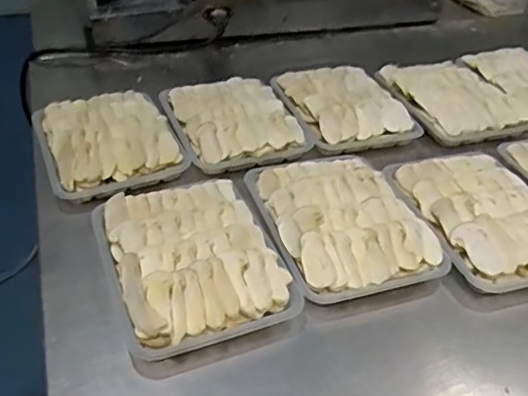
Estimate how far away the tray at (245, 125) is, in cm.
63.2
